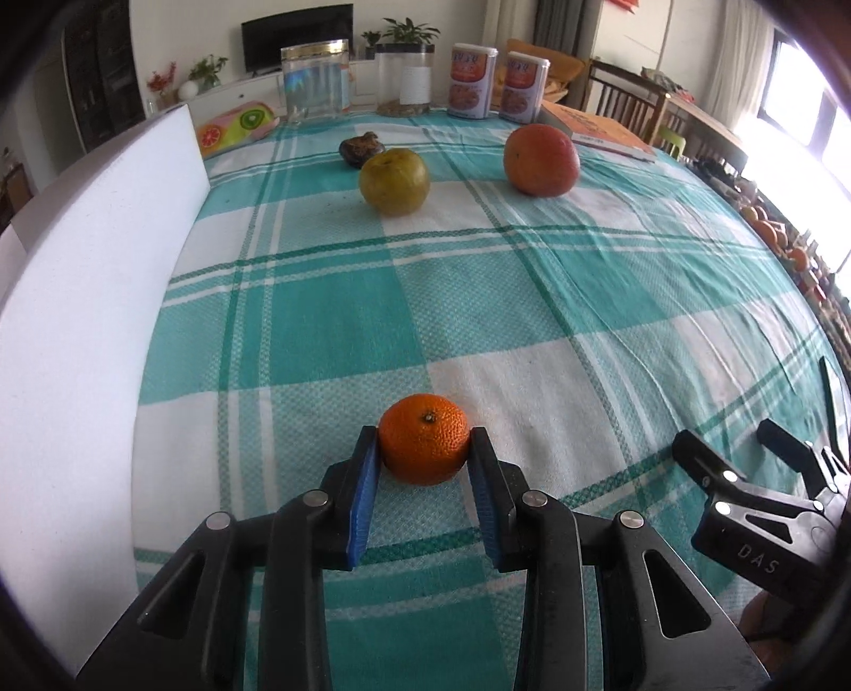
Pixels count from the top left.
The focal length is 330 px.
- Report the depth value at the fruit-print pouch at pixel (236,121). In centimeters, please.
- approx. 29.8 centimeters
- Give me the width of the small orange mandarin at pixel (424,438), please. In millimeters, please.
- approx. 31 millimeters
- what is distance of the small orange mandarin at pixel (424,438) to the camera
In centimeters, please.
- approx. 10.4 centimeters
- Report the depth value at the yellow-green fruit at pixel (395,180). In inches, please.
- approx. 7.5 inches
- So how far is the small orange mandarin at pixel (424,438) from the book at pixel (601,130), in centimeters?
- approx. 57.1 centimeters
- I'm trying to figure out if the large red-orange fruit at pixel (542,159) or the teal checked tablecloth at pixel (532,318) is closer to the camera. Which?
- the teal checked tablecloth
